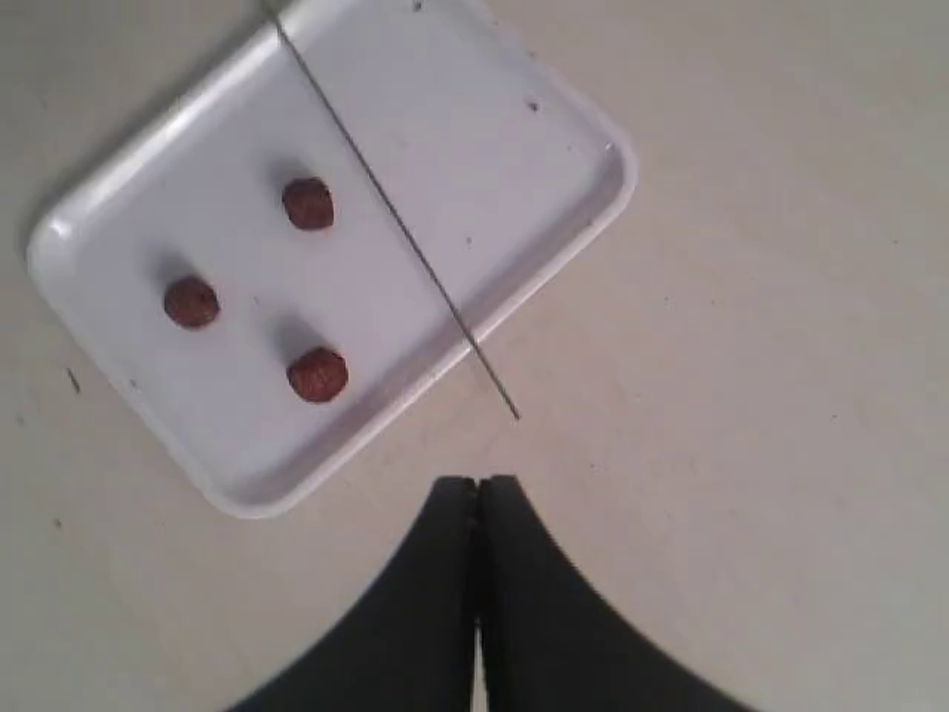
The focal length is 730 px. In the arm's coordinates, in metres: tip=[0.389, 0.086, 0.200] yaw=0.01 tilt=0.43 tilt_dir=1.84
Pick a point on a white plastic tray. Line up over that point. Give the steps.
White plastic tray: at (501, 169)
Going straight down, the gripper lands at: (520, 429)
Error right in the image ≈ -0.013 m
Error up in the image ≈ 0.131 m
Image right, in the arm's axes = (cos(yaw), sin(yaw)) = (cos(0.01), sin(0.01)) = (1.000, 0.010)
Image up, in the arm's axes = (-sin(yaw), cos(yaw)) = (-0.010, 1.000)
Move = error right * image right + error up * image up = -0.013 * (1.000, 0.010) + 0.131 * (-0.010, 1.000) = (-0.014, 0.131) m
Goal = tip + move = (0.389, 0.086) + (-0.014, 0.131) = (0.375, 0.217) m
Distance to move = sqrt((-0.014)^2 + 0.131^2) = 0.132 m
Lined up to begin with (within 0.02 m)? 0.132 >= 0.02, so no
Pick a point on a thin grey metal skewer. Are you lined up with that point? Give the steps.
Thin grey metal skewer: at (285, 37)
Going straight down, the gripper lands at: (520, 429)
Error right in the image ≈ -0.131 m
Error up in the image ≈ 0.205 m
Image right, in the arm's axes = (cos(yaw), sin(yaw)) = (cos(0.01), sin(0.01)) = (1.000, 0.010)
Image up, in the arm's axes = (-sin(yaw), cos(yaw)) = (-0.010, 1.000)
Move = error right * image right + error up * image up = -0.131 * (1.000, 0.010) + 0.205 * (-0.010, 1.000) = (-0.133, 0.204) m
Goal = tip + move = (0.389, 0.086) + (-0.133, 0.204) = (0.256, 0.290) m
Distance to move = sqrt((-0.133)^2 + 0.204^2) = 0.244 m
Lined up (within 0.02 m)? 0.244 >= 0.02, so no
